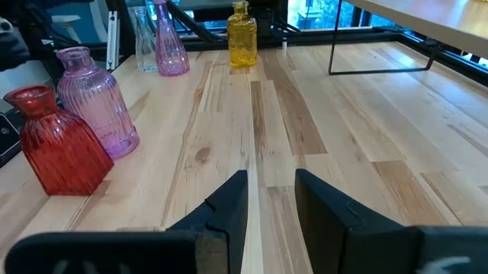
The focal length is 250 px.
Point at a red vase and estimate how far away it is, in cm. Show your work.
Position in the image: (70, 160)
Edge pixels: (20, 88), (90, 193)
Apparent span = √((90 - 20)² + (193 - 88)²) = 126 px
Real span ≈ 11.7 cm
Depth = focal length × real span / apparent span = 250 × 11.7 / 126 = 23.2 cm
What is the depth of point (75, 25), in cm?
153.6
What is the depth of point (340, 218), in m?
0.065
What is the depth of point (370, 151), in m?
0.303
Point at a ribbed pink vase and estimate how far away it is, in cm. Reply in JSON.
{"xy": [90, 95], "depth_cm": 26.7}
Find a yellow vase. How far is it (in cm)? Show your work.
Position in the image: (241, 23)
Edge pixels: (228, 34), (256, 34)
Apparent span = 256 - 228 = 28 px
Real span ≈ 6.0 cm
Depth = focal length × real span / apparent span = 250 × 6.0 / 28 = 53.6 cm
